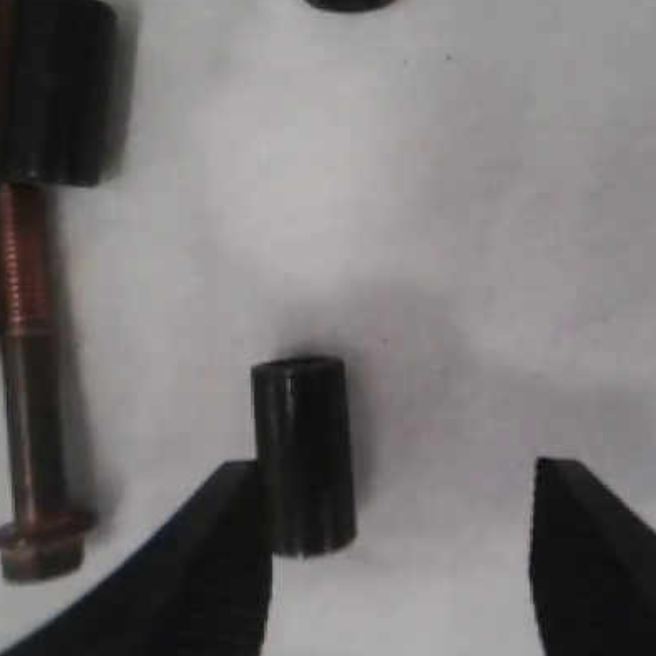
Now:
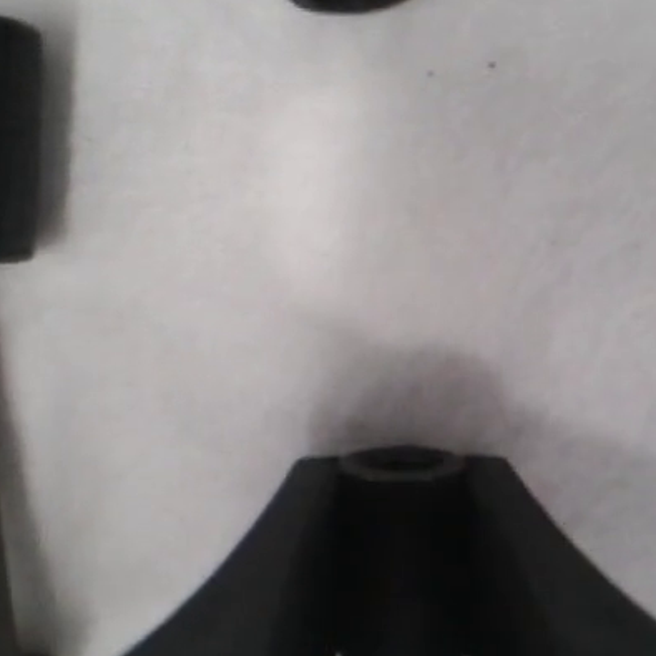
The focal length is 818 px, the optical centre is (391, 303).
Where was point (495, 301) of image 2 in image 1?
[448, 235]
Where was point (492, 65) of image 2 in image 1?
[449, 58]
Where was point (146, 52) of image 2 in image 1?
[192, 35]
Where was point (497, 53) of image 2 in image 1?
[456, 49]
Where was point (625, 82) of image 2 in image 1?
[549, 75]
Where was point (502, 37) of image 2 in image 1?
[460, 37]
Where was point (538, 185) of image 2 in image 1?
[484, 148]
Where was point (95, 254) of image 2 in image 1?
[143, 188]
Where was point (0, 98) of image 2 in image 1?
[83, 62]
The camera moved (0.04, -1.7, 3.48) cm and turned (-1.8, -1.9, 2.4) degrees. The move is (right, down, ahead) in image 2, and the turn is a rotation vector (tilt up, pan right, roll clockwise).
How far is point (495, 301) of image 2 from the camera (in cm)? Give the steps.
In image 1: (448, 235)
Lens distortion: small
Without the rotation = (448, 235) rotated by (1.8, 1.9, -2.4) degrees = (472, 206)
Shift in y = 206 - 301 = -95 px
Pixels from centre = 206 - 303 = -97 px
Depth = (focal length * move down - pixels from centre * move ahead) / shift = (818 * (-1.7) - (-97) * 3.48) / (-95) = (-1390.6 - (-337.56)) / (-95) = -1053.04 / (-95) = 11.1 cm
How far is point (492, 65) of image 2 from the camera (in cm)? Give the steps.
In image 1: (449, 58)
Lens distortion: small
Without the rotation = (449, 58) rotated by (1.8, 1.9, -2.4) degrees = (466, 26)
Shift in y = 26 - 65 = -39 px
Pixels from centre = 26 - 303 = -277 px
Depth = (focal length * move down - pixels from centre * move ahead) / shift = (818 * (-1.7) - (-277) * 3.48) / (-39) = (-1390.6 - (-963.96)) / (-39) = -426.64 / (-39) = 10.9 cm
